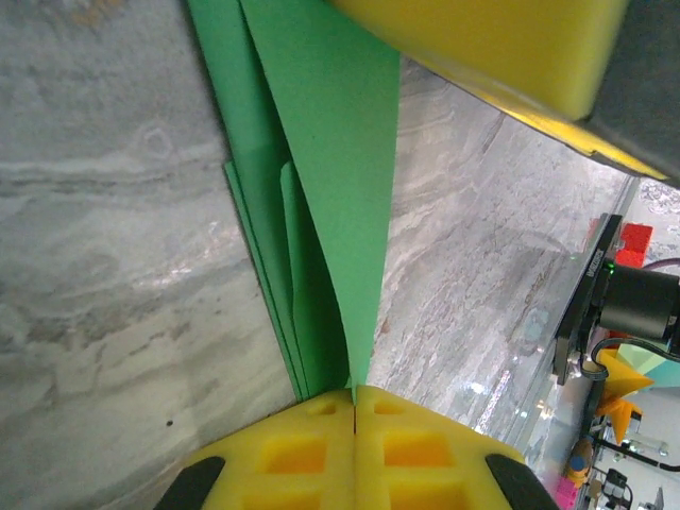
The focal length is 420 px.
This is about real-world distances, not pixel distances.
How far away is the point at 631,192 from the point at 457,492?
0.598m

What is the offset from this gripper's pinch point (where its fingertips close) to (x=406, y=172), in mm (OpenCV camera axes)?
(13, -55, 6)

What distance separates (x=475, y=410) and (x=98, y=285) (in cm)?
18.1

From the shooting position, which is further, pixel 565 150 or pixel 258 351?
pixel 565 150

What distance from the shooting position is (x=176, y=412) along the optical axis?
62mm

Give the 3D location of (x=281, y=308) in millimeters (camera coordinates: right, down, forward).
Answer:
(-11, 9, 74)

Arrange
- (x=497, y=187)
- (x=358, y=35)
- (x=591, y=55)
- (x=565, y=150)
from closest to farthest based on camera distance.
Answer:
1. (x=591, y=55)
2. (x=358, y=35)
3. (x=497, y=187)
4. (x=565, y=150)

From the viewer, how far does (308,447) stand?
0.072 metres

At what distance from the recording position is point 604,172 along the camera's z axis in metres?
0.331

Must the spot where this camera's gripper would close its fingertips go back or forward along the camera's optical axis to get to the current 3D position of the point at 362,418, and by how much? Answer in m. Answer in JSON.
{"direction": "back", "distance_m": 0.017}

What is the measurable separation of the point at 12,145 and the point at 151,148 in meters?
0.014

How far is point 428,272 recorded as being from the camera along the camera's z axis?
0.119m

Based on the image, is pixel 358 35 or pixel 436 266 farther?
pixel 436 266

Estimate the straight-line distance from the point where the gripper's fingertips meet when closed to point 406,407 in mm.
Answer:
18

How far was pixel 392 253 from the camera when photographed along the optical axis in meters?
0.101

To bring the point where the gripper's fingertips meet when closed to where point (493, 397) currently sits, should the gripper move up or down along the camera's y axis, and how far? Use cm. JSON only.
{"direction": "down", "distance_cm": 3.7}

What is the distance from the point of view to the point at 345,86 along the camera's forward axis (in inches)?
2.73

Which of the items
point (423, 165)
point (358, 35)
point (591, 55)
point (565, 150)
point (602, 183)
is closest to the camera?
point (591, 55)

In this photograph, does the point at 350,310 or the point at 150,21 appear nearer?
the point at 150,21

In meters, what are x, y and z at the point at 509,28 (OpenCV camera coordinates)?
(0.018, -0.025, 0.045)

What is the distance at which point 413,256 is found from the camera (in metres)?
0.110

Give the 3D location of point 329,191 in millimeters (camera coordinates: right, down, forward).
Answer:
(-3, -11, 72)

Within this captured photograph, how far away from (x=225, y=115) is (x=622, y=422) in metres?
0.884

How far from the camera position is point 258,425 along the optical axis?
7.4cm

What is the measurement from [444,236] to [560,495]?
694 mm

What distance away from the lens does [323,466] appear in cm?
6.2

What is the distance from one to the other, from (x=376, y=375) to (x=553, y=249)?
18.0 centimetres
